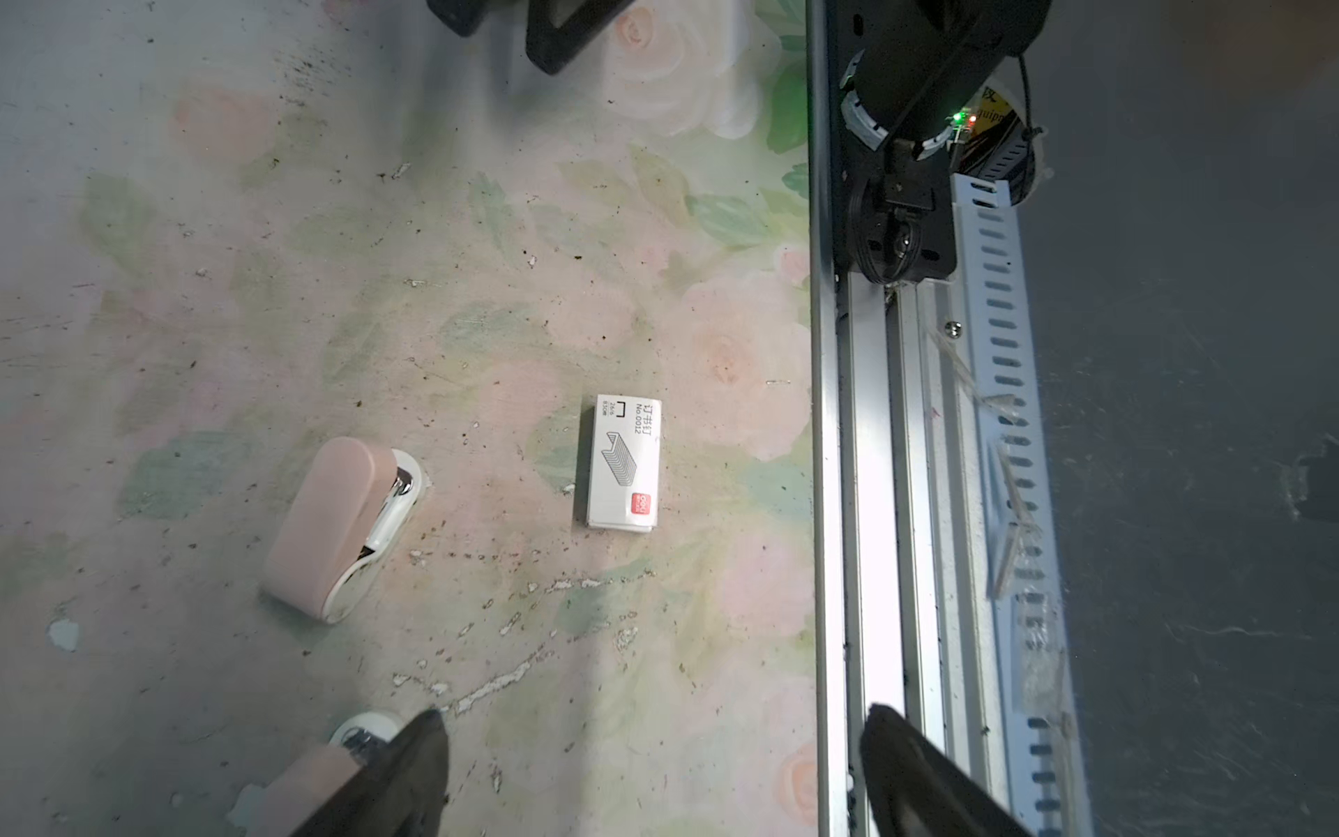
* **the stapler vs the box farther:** the box
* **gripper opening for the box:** 3.0 centimeters
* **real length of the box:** 5.6 centimeters
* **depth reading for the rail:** 23.9 centimeters
